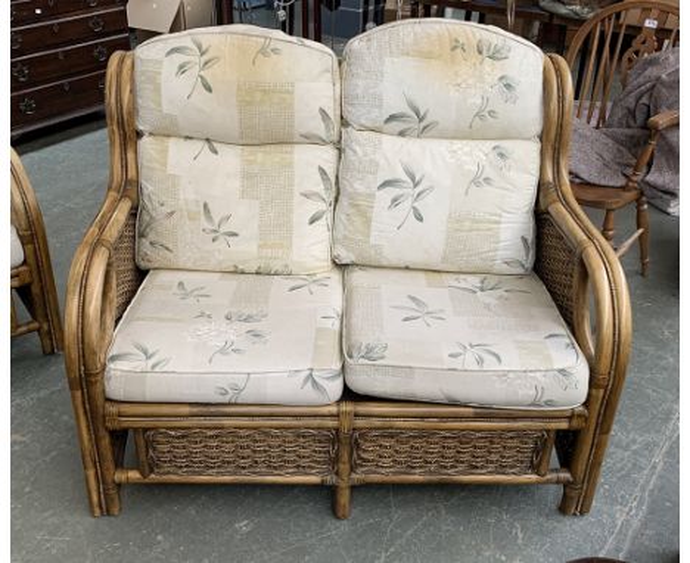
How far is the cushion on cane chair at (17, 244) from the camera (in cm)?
187.6
